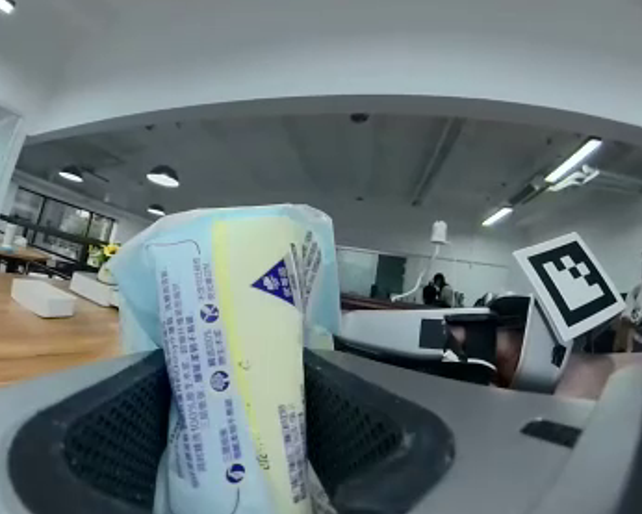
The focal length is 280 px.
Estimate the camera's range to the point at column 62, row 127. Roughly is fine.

approx. 80 inches

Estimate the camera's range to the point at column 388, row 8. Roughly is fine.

approx. 66 inches

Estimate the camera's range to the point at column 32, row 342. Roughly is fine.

approx. 15 inches

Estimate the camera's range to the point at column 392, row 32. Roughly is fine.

approx. 65 inches

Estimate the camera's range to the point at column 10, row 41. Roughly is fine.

approx. 56 inches

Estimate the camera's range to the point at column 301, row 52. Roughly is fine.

approx. 67 inches

